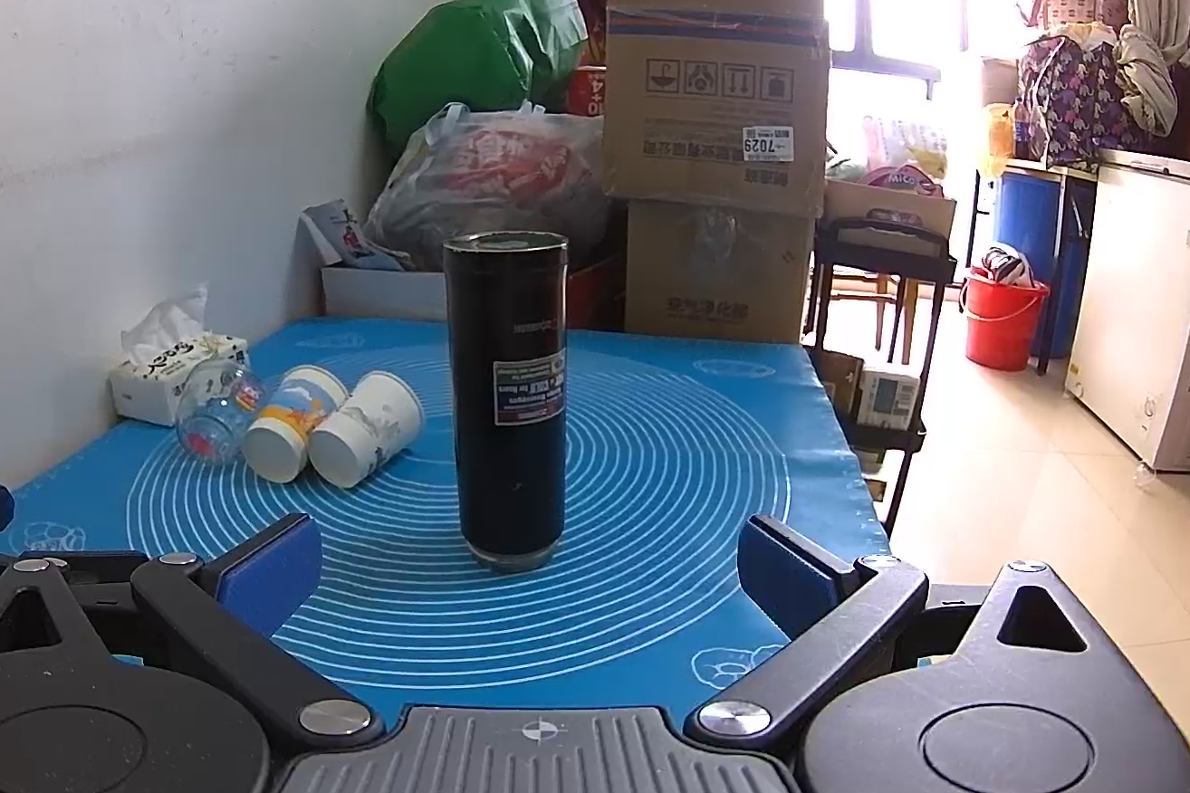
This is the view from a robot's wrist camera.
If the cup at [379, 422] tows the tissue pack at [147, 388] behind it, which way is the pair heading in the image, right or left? Right.
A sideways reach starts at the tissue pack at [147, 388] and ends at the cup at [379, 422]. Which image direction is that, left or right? Right.
